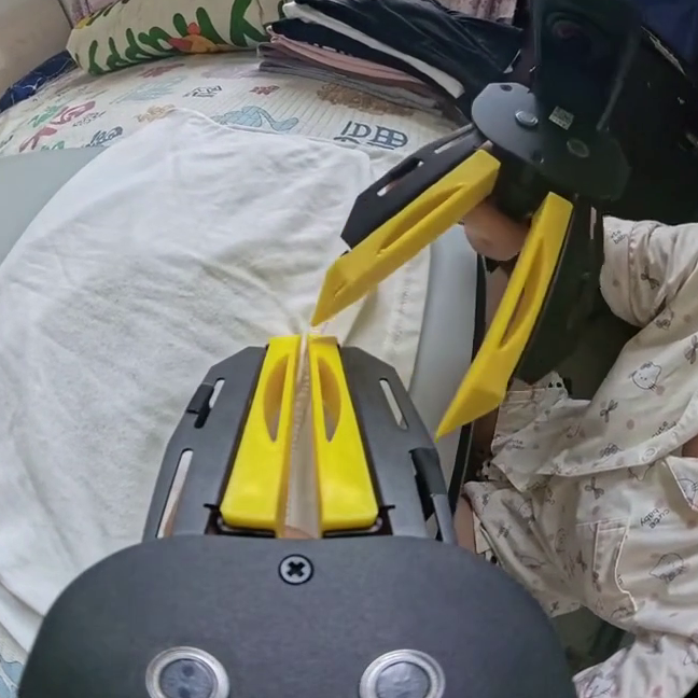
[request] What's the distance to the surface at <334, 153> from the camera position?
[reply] The camera is 28.3 cm from the surface at <334, 153>.
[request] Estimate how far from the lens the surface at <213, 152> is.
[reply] I'd say 26.0 cm.
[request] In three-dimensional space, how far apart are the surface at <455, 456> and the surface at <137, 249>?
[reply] Best guess: 27.3 cm.
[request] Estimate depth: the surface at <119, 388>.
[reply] 14.9 cm, roughly.
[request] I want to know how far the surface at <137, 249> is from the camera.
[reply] The depth is 18.5 cm.
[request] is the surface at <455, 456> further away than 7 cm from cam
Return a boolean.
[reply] True
